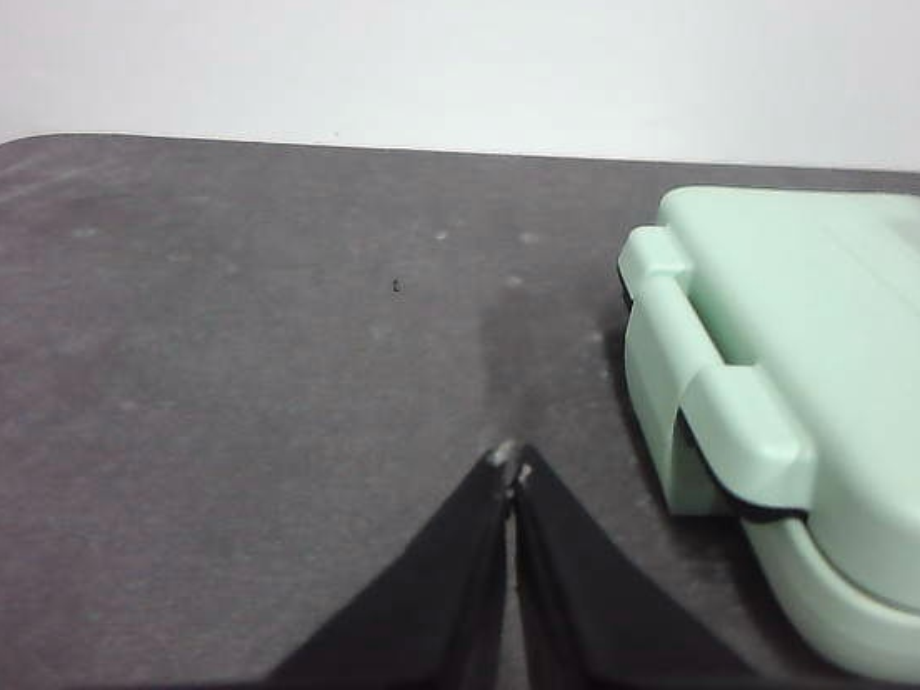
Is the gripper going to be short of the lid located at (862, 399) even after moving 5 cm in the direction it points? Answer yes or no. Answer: Yes
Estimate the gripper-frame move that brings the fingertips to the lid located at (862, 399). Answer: 11.0 cm right / 4.5 cm down / 10.8 cm forward
